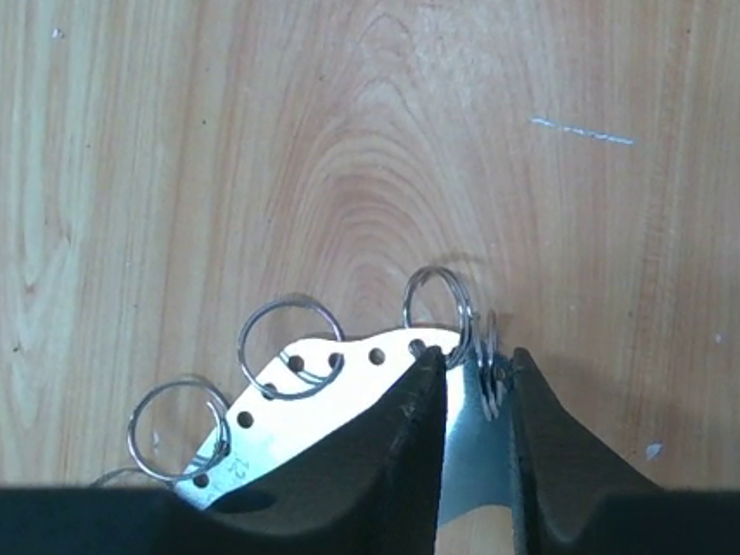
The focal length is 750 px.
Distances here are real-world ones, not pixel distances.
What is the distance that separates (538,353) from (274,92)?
0.084 m

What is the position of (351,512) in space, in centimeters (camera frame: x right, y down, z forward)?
(-0.1, 2.2, 7.1)

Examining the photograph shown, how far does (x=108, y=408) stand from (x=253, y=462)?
4.1 cm

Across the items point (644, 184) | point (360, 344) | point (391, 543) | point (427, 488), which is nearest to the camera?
point (391, 543)

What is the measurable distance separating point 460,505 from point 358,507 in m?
0.104

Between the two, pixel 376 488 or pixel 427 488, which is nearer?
pixel 376 488

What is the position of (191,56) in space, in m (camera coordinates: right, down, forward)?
(-0.040, -0.052, 0.182)

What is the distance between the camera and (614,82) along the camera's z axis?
150mm

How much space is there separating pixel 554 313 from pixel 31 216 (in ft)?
0.430

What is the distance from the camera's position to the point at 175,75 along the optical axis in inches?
7.24

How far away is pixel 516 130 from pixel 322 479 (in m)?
0.098

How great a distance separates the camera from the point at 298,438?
0.181 m

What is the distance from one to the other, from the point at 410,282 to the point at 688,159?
0.216 feet

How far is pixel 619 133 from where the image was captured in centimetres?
15.1

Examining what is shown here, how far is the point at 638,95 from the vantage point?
149 millimetres

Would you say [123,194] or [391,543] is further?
[123,194]

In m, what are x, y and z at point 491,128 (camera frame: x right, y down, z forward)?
(0.027, -0.032, 0.160)

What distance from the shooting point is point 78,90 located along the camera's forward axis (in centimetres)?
19.3

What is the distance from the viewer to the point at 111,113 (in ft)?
0.625

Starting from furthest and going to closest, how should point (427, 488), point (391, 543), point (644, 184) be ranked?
1. point (644, 184)
2. point (427, 488)
3. point (391, 543)

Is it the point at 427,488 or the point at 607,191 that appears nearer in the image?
the point at 427,488

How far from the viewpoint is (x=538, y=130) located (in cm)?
15.7

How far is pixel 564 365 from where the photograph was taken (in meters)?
0.160
